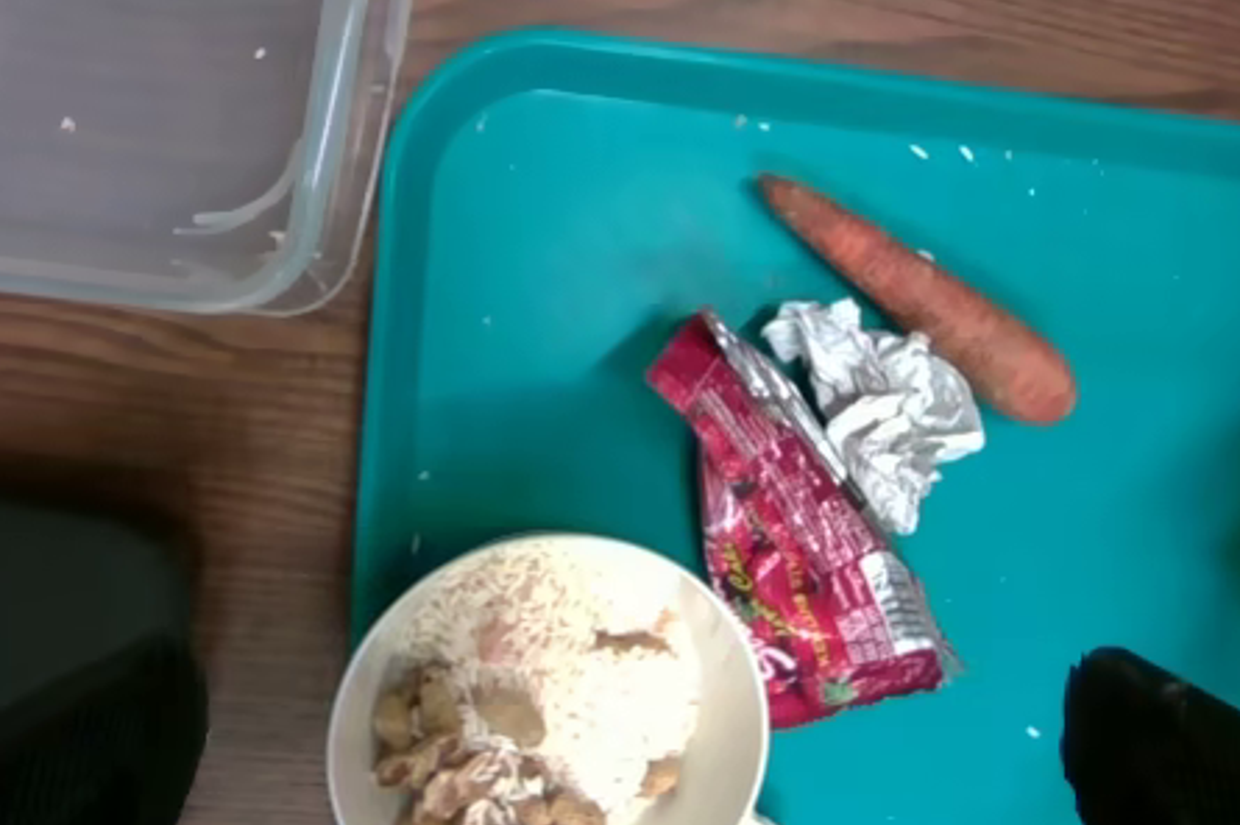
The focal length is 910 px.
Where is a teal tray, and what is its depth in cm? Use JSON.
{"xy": [1166, 232], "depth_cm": 31.9}
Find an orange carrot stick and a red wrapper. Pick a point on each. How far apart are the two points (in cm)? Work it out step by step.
Orange carrot stick: at (1015, 369), depth ≈ 28.1 cm
Red wrapper: at (812, 578), depth ≈ 27.1 cm
Difference in the image plane ≈ 9.1 cm
Depth difference = 28.1 − 27.1 = 1.0 cm
Total distance = √(difference in the image plane² + depth difference²) = √(9.1² + 1.0²) = 9.2 cm
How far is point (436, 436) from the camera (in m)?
0.278
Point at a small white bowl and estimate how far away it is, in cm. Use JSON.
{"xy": [711, 787], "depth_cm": 26.5}
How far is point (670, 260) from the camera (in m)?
0.287
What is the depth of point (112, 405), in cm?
26.4
